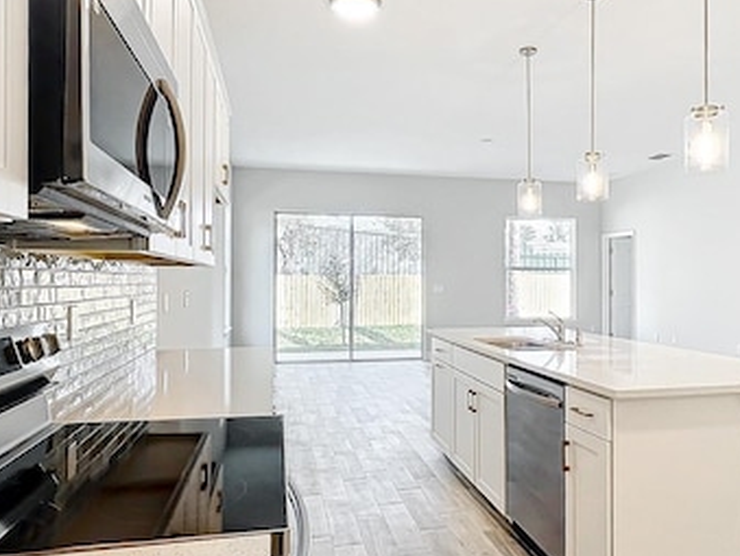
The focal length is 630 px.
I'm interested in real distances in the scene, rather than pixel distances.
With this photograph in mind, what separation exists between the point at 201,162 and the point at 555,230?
26.5ft

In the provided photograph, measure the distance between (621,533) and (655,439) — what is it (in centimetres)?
33

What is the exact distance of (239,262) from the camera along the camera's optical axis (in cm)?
865

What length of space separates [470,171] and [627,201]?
2479 millimetres

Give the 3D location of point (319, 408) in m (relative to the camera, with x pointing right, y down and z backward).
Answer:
(-0.44, 1.22, -5.93)

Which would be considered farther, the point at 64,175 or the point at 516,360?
the point at 516,360

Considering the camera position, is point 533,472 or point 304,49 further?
point 304,49

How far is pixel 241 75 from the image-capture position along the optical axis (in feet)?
15.6

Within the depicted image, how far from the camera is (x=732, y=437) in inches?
83.1

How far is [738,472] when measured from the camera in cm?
211

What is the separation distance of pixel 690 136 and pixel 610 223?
7.37 m

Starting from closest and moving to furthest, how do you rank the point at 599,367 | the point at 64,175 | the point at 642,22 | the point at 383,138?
the point at 64,175
the point at 599,367
the point at 642,22
the point at 383,138

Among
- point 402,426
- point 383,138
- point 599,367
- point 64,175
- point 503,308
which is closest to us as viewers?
point 64,175

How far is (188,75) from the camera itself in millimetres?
2294

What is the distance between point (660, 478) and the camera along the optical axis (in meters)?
2.06

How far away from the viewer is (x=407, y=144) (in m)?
7.04

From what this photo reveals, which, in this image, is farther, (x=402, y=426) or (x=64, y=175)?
(x=402, y=426)

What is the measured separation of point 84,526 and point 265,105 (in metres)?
4.96

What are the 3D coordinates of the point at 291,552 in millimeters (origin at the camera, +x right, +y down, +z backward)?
(-121, 439, -1015)

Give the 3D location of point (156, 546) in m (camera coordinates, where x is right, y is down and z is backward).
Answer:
(-0.30, 0.38, -0.91)

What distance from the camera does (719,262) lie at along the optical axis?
716cm

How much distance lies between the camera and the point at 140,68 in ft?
3.91

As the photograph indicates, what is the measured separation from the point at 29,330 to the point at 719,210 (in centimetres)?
753
